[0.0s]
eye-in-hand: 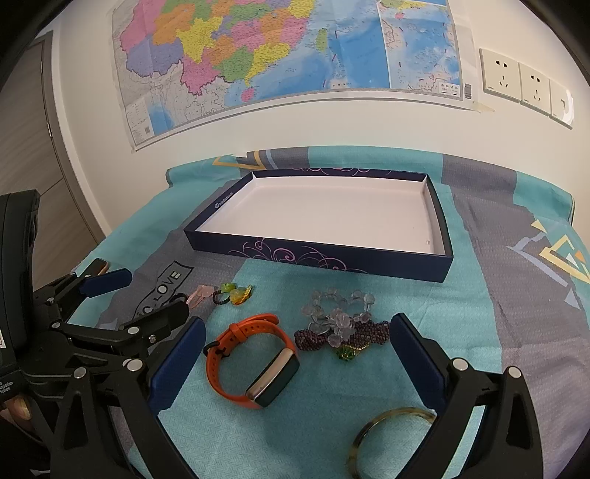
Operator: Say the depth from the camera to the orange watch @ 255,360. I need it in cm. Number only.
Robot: 15.5
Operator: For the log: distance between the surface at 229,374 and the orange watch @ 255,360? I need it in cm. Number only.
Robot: 2.3
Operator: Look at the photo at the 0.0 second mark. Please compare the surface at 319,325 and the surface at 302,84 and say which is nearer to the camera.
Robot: surface at 319,325
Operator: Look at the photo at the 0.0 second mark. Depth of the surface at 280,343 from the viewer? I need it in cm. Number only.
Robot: 16.3
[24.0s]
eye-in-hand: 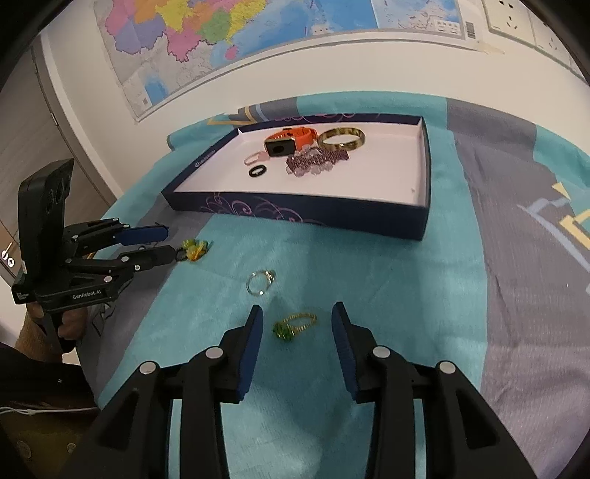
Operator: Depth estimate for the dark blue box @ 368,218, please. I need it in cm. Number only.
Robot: 14.8
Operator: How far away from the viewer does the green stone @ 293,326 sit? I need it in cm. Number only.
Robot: 13.1
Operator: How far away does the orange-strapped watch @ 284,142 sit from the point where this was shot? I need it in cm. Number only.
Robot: 25.3
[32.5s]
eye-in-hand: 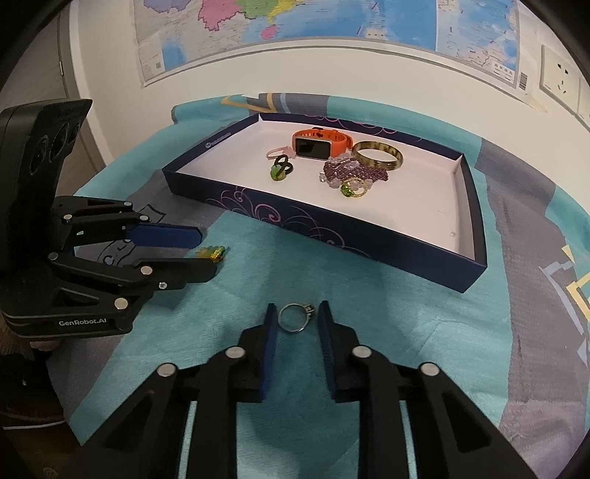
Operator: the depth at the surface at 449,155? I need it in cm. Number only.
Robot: 20.9
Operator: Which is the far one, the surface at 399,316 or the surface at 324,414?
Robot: surface at 399,316
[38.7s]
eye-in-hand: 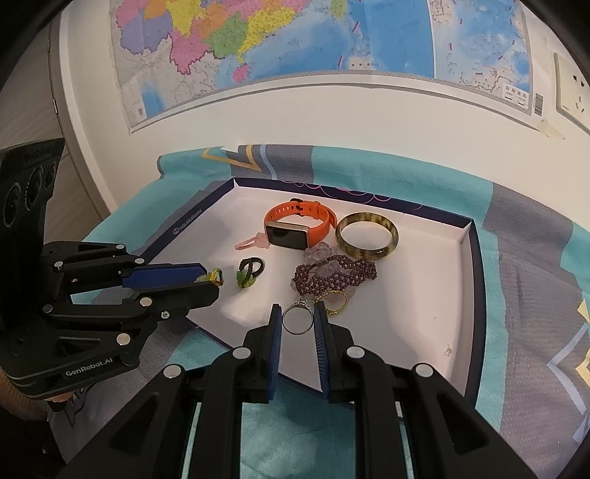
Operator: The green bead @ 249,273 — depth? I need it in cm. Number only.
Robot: 18.5
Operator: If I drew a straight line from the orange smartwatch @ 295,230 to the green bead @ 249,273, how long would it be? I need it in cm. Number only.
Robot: 5.5
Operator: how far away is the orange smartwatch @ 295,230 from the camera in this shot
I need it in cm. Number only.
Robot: 19.9
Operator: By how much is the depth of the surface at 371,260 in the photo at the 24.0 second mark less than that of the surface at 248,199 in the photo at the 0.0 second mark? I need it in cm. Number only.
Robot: 21.5
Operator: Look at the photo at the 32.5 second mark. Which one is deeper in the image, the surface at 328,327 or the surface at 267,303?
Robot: surface at 267,303
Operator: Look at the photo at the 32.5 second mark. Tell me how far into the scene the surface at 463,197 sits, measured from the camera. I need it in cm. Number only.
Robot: 17.5
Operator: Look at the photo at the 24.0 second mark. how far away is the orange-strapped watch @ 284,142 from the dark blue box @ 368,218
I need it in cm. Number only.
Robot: 16.8
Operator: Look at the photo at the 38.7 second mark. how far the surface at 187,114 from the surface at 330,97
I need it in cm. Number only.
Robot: 31.1
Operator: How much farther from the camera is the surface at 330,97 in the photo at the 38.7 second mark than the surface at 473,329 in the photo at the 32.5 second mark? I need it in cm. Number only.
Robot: 13.7
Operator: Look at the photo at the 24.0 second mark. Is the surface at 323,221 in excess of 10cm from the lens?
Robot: yes
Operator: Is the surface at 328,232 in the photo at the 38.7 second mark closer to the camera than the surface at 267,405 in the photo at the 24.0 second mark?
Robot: no
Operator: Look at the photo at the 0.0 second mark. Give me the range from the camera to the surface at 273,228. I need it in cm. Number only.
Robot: 28.1
